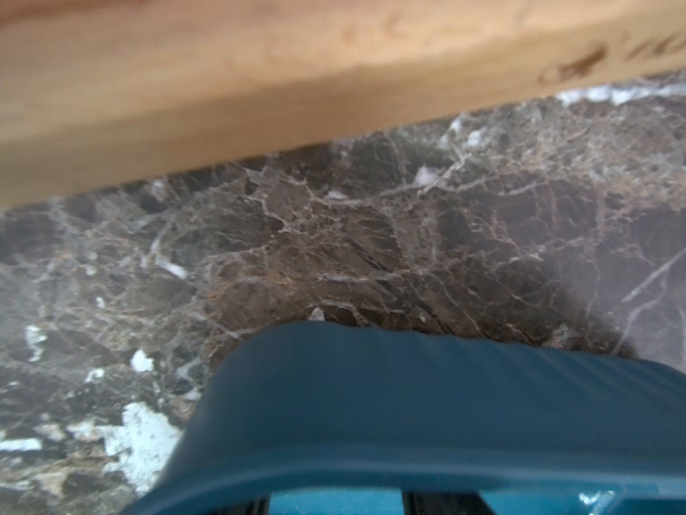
how far away is pixel x=347, y=257 from the camera in this shot
Measure in cm. Tell me briefly. Answer: The depth of pixel x=347, y=257 is 10.6 cm.
Estimate depth: pixel x=612, y=235. Measure in cm. Tell me briefly. Answer: The camera sees pixel x=612, y=235 at a depth of 11.5 cm.
Please tell me the depth of pixel x=119, y=372 as seen from the camera. Measure in cm. Tell me briefly. Answer: Pixel x=119, y=372 lies at roughly 11.1 cm from the camera.
